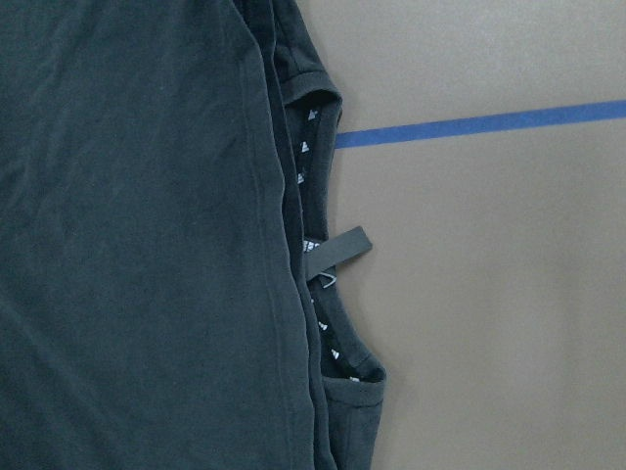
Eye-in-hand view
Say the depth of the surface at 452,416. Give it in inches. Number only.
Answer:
10.6
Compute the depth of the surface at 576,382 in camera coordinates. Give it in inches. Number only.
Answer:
10.0
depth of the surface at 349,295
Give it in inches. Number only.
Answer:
11.3
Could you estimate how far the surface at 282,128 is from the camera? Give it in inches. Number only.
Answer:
11.4
